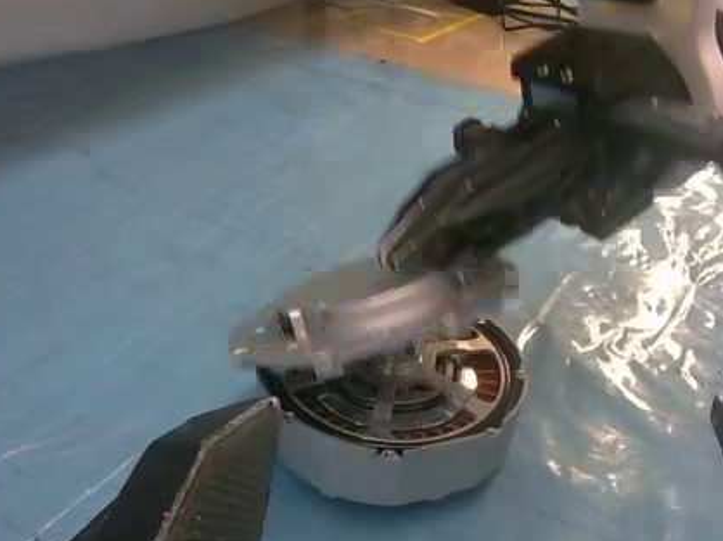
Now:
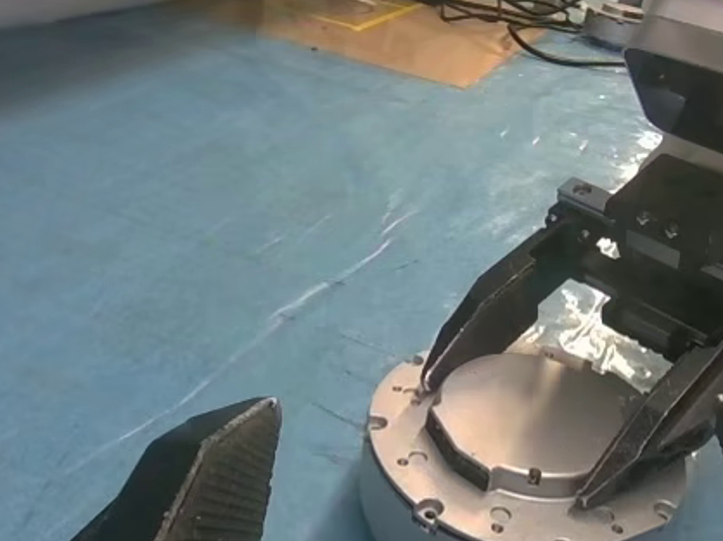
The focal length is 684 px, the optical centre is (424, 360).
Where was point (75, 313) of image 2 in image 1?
[186, 314]
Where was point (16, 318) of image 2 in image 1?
[134, 319]
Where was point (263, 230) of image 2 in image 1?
[350, 237]
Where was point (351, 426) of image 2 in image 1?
hidden
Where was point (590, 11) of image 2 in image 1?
hidden
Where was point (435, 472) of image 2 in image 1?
moved
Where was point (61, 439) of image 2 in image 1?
hidden
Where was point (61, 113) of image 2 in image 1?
[154, 127]
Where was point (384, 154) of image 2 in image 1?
hidden
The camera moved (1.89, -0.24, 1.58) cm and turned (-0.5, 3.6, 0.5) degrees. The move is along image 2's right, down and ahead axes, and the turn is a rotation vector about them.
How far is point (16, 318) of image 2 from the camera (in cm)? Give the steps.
Match in image 1: (134, 319)
Lens distortion: too large to triangulate
Depth by eye ≈ 26.5 cm
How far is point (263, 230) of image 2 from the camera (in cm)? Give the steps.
Match in image 1: (350, 237)
Lens distortion: small
Without the rotation = (350, 237) rotated by (0.5, -3.6, -0.5) degrees = (305, 231)
Parallax in x = 305 − 263 = 42 px
Pixels from centre = 305 − 424 = -119 px
Depth = (focal length × move right − pixels from centre × move ahead) ÷ parallax = (684 × 1.89 − (-119) × 1.58) ÷ 42 = (1292.76 − (-188.02)) ÷ 42 = 1480.78 ÷ 42 = 35.3 cm
